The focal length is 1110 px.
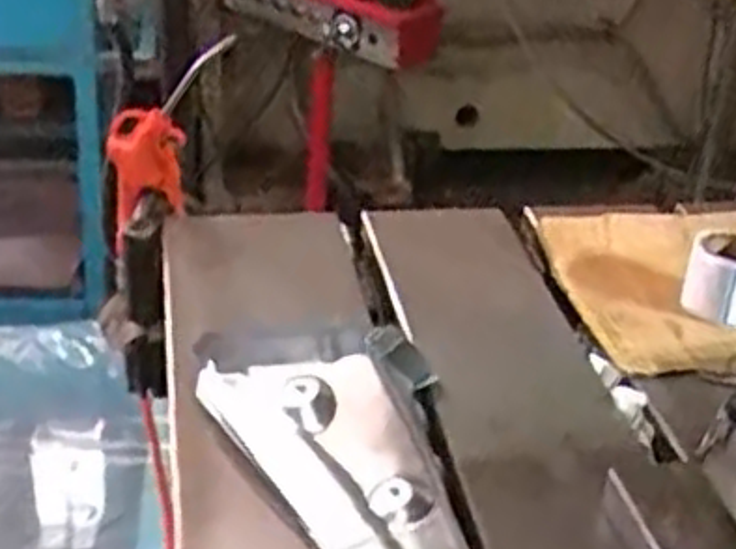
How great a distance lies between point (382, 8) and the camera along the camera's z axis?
2421 millimetres

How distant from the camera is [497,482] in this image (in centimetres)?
71.2

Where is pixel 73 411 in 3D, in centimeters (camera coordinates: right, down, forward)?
(-44.4, 20.8, 170.3)

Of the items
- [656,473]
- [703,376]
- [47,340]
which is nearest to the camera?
[656,473]

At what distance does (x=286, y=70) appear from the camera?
2740mm

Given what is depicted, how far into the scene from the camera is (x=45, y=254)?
2627mm

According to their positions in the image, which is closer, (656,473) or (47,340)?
(656,473)

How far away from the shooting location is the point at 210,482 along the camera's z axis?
2.301 ft

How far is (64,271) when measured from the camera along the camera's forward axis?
2.617m

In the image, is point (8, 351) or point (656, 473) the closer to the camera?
point (656, 473)

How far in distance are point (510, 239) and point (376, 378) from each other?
0.329 meters

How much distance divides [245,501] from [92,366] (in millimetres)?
1115

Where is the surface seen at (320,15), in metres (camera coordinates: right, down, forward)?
(-0.108, -0.589, 2.529)

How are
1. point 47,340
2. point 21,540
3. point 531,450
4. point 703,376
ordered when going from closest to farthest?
1. point 531,450
2. point 703,376
3. point 21,540
4. point 47,340

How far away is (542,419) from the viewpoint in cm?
72.9

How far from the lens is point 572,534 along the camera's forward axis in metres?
0.660

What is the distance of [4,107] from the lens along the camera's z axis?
2.791 metres

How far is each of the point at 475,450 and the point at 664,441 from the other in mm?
130

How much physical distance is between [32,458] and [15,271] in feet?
3.436

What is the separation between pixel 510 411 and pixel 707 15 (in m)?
1.830

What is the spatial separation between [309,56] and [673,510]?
7.030 feet

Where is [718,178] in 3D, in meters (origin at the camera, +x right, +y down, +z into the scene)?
(0.884, -0.243, 2.762)
